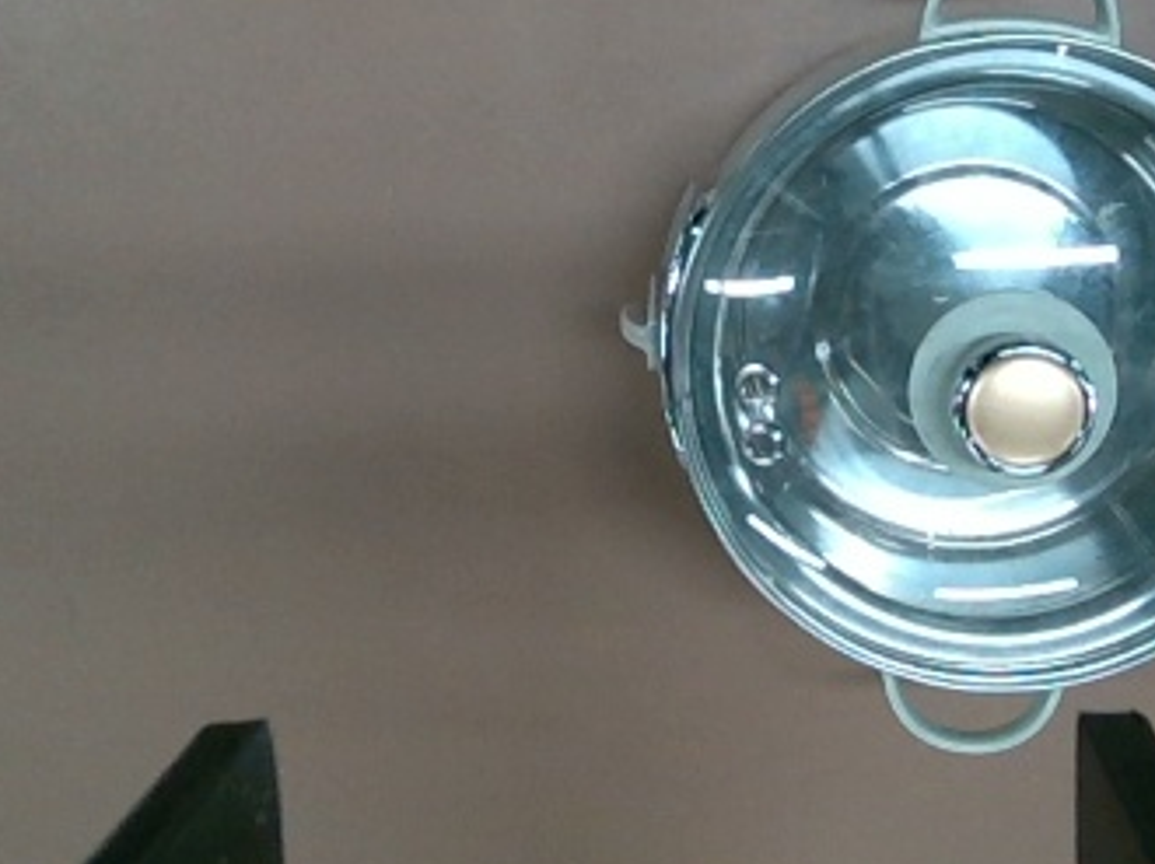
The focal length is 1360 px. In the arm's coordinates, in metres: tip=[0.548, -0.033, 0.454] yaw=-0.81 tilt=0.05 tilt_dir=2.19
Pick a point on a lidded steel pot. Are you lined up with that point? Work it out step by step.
Lidded steel pot: at (1016, 393)
Spot straight below the gripper: (778, 298)
Offset right in the image ≈ 0.079 m
Offset up in the image ≈ -0.017 m
Image right, in the arm's axes = (cos(yaw), sin(yaw)) = (cos(-0.81), sin(-0.81)) = (0.689, -0.724)
Image up, in the arm's axes = (-sin(yaw), cos(yaw)) = (0.724, 0.689)
Move = offset right × image right + offset up × image up = 0.079 × (0.689, -0.724) + (-0.017) × (0.724, 0.689) = (0.042, -0.069) m
Goal = tip + move = (0.548, -0.033) + (0.042, -0.069) = (0.590, -0.102) m
Length of the move = √(0.042² + (-0.069)²) = 0.081 m
Lined up (within 0.02 m)? 0.081 ≥ 0.02, so no
